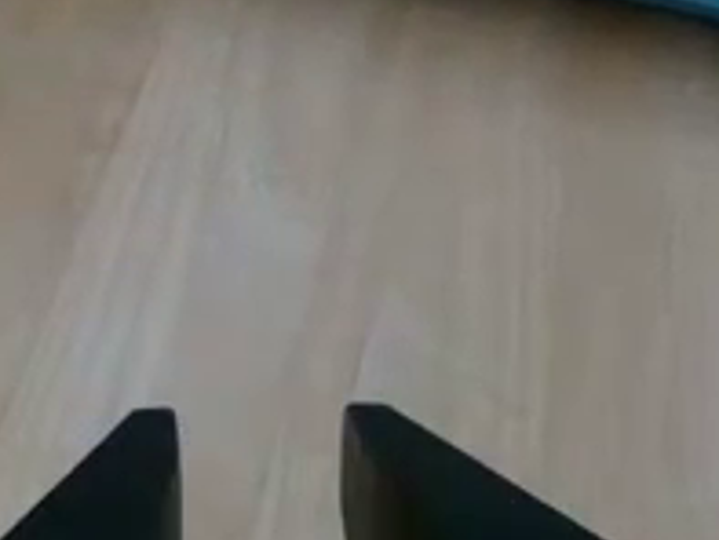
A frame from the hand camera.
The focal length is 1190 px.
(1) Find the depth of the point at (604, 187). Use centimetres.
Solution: 27.0 cm
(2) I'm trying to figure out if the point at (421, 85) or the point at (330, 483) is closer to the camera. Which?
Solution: the point at (330, 483)
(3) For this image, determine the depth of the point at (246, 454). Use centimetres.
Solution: 21.0 cm
